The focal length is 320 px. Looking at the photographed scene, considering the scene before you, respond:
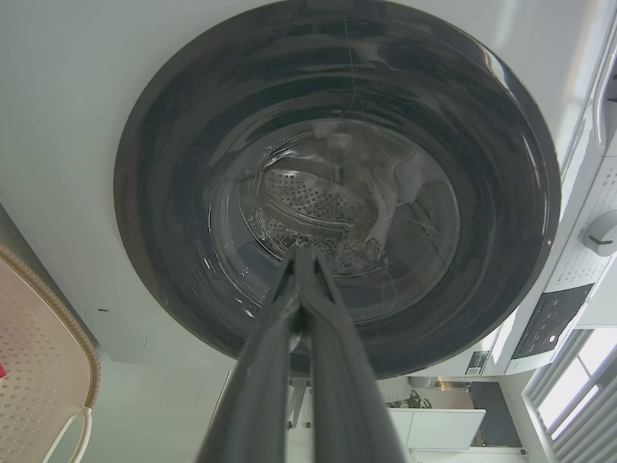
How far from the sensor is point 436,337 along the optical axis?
0.414 metres

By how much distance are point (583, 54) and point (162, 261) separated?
18.16 inches

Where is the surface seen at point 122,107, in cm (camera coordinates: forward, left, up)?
(30.5, 18.2, 12.2)

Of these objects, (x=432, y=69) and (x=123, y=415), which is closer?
(x=432, y=69)

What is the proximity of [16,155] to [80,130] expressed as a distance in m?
0.102

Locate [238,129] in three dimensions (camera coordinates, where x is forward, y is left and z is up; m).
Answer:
(0.304, 0.067, 0.097)

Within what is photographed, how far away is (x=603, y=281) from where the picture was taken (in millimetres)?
438

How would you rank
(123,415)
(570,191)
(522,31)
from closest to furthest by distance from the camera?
1. (522,31)
2. (570,191)
3. (123,415)

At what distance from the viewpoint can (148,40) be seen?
0.903 ft

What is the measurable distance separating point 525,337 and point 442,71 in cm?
43.7

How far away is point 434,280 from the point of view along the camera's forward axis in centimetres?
38.5

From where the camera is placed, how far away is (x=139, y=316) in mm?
471

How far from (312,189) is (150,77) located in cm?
19.7

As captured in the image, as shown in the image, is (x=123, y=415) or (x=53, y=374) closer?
(x=53, y=374)

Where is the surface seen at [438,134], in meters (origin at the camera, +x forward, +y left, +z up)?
(0.289, -0.117, 0.087)

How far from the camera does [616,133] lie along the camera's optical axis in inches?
12.35

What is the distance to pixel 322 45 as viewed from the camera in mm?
258

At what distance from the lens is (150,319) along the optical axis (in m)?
0.472

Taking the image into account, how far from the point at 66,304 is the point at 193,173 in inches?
13.88

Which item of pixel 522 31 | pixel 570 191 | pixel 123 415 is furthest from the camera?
pixel 123 415

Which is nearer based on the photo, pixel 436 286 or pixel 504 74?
pixel 504 74

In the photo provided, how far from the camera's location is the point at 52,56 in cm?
28.6

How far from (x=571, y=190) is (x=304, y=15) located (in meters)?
0.332
